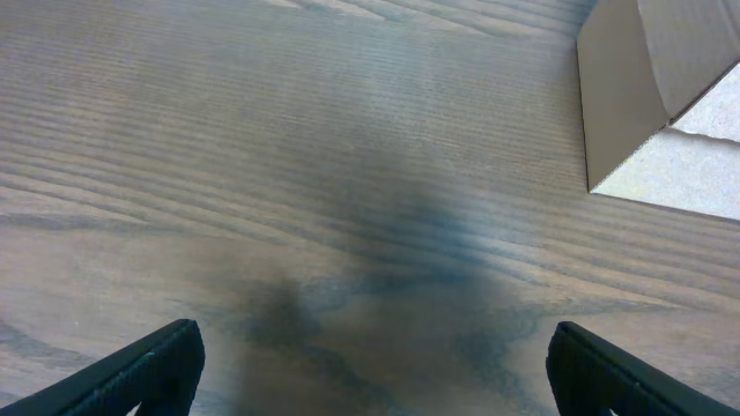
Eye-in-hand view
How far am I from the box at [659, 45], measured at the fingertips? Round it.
Around 18 centimetres.
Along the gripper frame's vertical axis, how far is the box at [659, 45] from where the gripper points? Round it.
Up by 6 centimetres.
